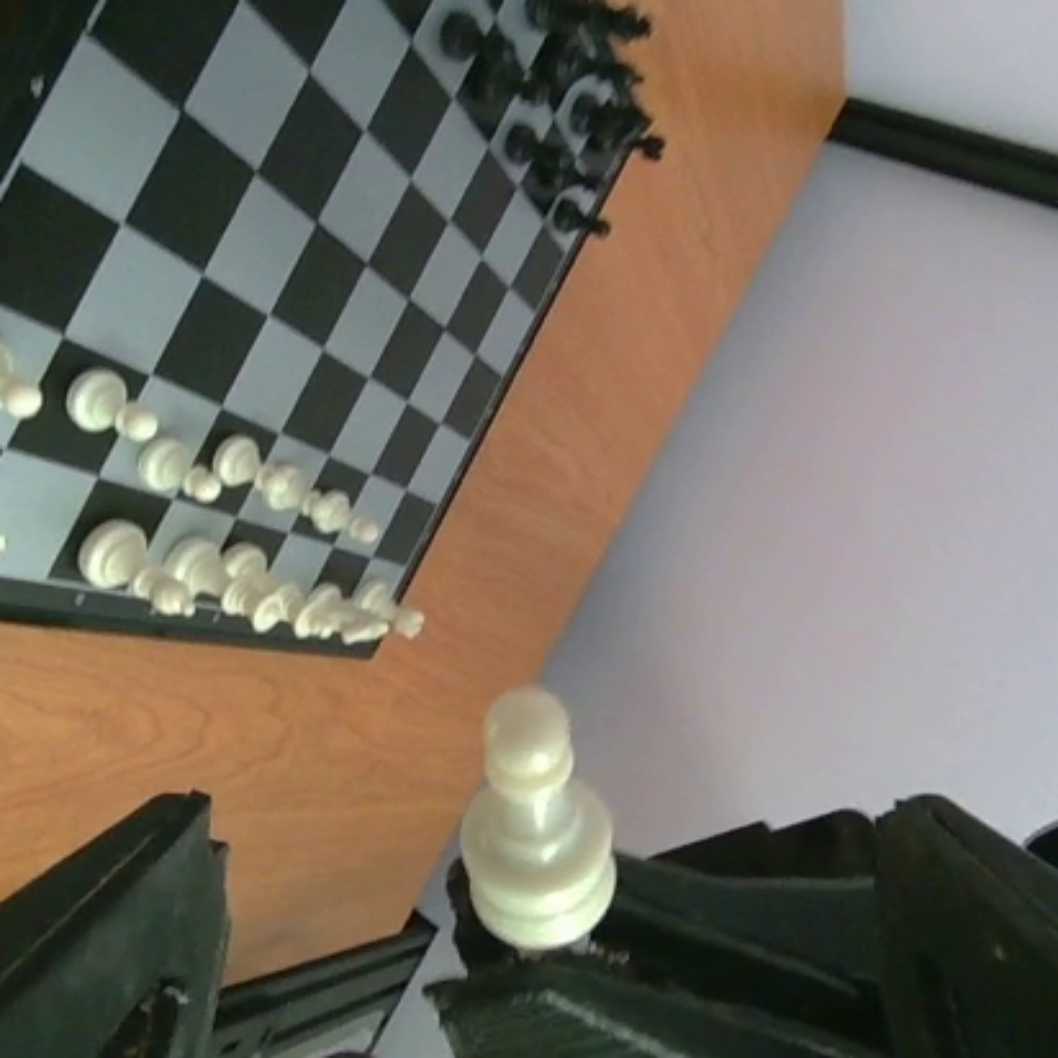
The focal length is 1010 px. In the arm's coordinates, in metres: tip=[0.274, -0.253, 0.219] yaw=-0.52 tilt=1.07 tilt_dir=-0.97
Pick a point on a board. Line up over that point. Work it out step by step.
Board: pixel (204, 168)
Going straight down, the gripper lands at: (527, 844)
Offset right in the picture ~ 0.125 m, ignoring height (the point only appears left of the landing spot because of the viewpoint)
Offset up in the picture ~ -0.041 m, ignoring height (the point only appears above the landing spot because of the viewpoint)
Picture right, in the arm's axes = (cos(yaw), sin(yaw)) = (cos(-0.52), sin(-0.52)) = (0.868, -0.497)
Picture up, in the arm's axes = (-sin(yaw), cos(yaw)) = (0.497, 0.868)
Move = offset right * picture right + offset up * picture up = 0.125 * (0.868, -0.497) + (-0.041) * (0.497, 0.868) = (0.088, -0.098) m
Target = tip + move = (0.274, -0.253) + (0.088, -0.098) = (0.362, -0.351) m
Length of the move = sqrt(0.088**2 + (-0.098)**2) = 0.132 m
Lined up before moving (within 0.02 m)? 0.132 >= 0.02, so no
